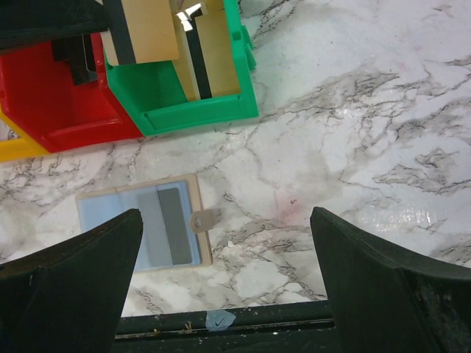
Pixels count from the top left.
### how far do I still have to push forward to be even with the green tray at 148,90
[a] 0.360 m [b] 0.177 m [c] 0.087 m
b

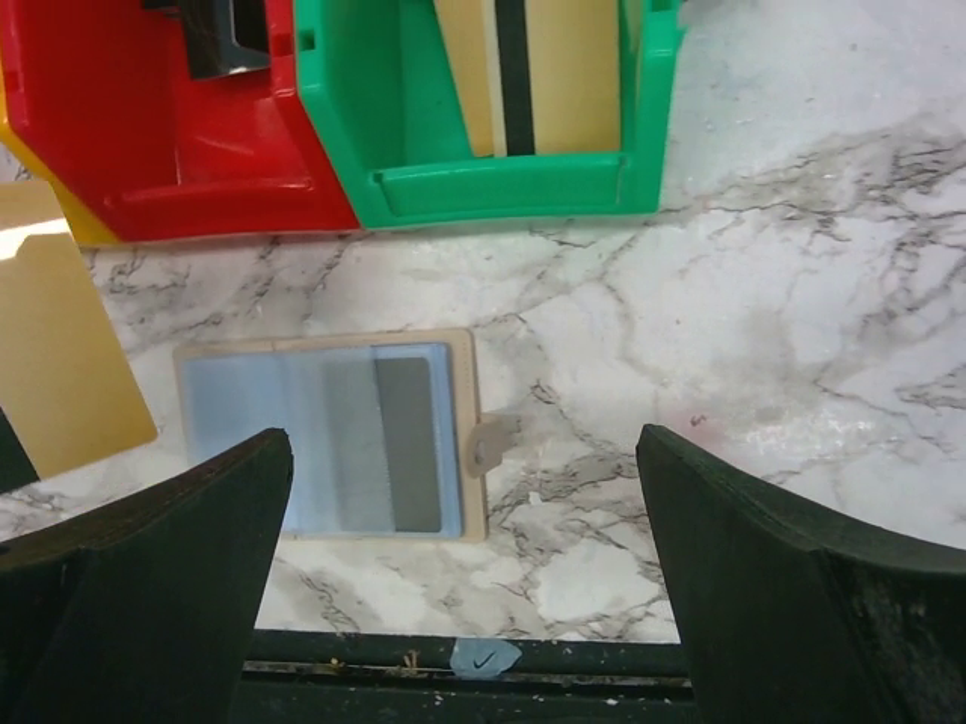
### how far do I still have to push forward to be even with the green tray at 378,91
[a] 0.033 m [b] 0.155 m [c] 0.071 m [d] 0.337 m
b

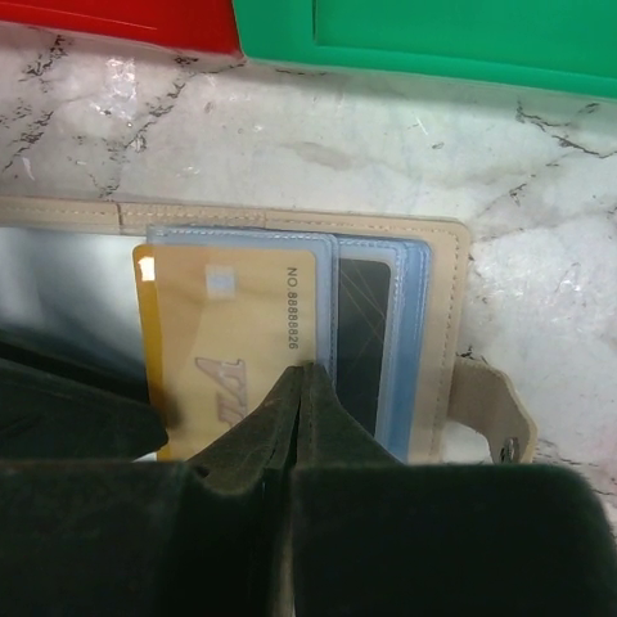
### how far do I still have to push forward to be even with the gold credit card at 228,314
0.015 m

